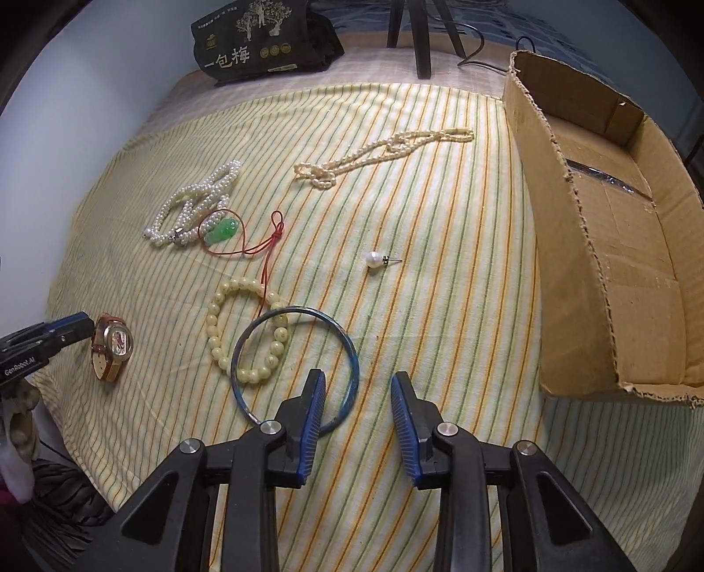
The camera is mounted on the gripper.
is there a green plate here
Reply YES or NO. NO
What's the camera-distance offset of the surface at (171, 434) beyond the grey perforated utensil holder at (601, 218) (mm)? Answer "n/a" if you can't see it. n/a
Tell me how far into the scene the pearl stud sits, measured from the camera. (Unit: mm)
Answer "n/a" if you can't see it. Close to 142 millimetres.
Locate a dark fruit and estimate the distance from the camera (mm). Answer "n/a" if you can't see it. n/a
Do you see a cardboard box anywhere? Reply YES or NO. YES
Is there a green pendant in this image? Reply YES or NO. YES
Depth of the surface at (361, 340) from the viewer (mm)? I'd say 136 millimetres.
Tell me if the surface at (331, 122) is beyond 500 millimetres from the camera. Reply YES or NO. NO
